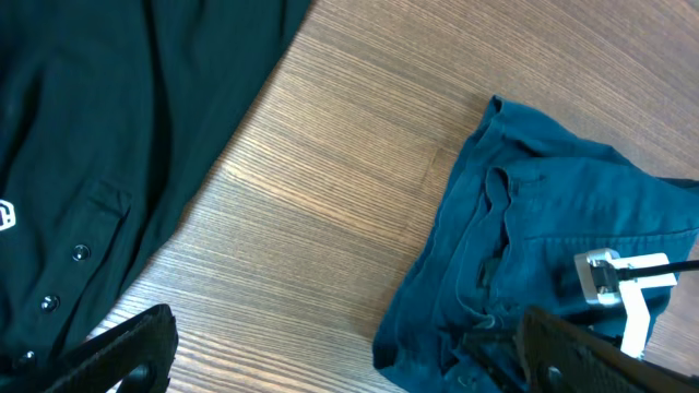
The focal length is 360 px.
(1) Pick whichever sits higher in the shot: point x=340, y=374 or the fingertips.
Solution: The fingertips.
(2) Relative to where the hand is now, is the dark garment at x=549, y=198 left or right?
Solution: Right.
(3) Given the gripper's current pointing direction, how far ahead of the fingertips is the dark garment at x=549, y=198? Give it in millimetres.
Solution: About 211 millimetres.
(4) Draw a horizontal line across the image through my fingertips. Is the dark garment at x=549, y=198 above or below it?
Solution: Above.
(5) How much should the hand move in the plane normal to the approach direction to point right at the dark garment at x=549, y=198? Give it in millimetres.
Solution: 177 millimetres right, 66 millimetres down.
